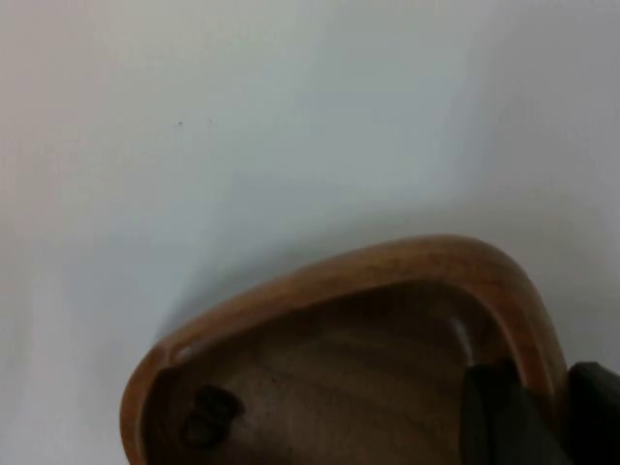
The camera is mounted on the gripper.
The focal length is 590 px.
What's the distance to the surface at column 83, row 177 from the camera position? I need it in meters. 0.157 m
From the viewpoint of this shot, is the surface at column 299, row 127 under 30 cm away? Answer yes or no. yes
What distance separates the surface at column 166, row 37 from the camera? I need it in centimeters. 15.4 cm
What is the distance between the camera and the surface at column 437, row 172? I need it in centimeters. 14.4 cm
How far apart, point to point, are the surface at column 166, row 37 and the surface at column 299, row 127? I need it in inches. 1.7 in
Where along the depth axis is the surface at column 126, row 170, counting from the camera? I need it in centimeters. 15.5 cm
